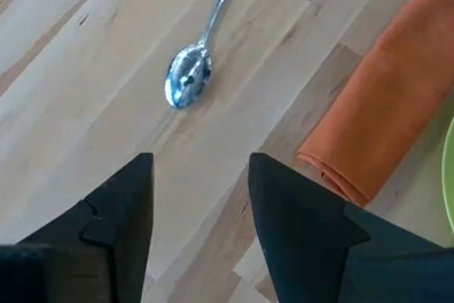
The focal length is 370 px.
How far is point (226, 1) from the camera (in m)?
0.373
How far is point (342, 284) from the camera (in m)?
0.060
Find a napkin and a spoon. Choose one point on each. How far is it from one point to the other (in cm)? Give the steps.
Napkin: pixel (401, 70), depth ≈ 33.2 cm
Spoon: pixel (204, 53), depth ≈ 35.6 cm
Offset in the image plane ≈ 17.7 cm
Depth offset = 35.6 - 33.2 = 2.4 cm
Total distance = √(offset in the image plane² + depth offset²) = √(17.7² + 2.4²) = 17.9 cm
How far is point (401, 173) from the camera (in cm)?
33.4
